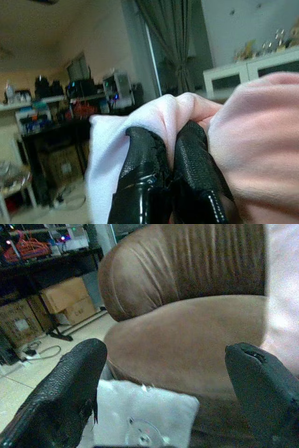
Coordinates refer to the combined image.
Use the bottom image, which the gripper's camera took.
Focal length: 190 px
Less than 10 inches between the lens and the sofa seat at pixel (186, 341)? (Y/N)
N.
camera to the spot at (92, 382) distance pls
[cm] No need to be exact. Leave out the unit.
8
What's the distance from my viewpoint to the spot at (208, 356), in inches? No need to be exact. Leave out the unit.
17
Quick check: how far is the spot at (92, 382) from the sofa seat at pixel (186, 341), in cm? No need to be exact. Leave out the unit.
42
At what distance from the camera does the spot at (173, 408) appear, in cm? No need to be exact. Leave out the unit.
38
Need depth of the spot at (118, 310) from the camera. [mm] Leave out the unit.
745
